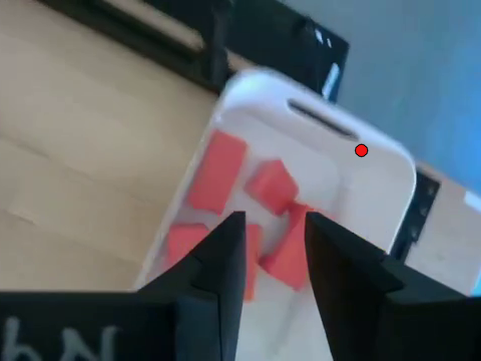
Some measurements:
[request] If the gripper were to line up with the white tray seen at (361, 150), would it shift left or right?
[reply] right
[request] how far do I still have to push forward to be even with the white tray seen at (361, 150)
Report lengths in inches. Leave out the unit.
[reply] 5
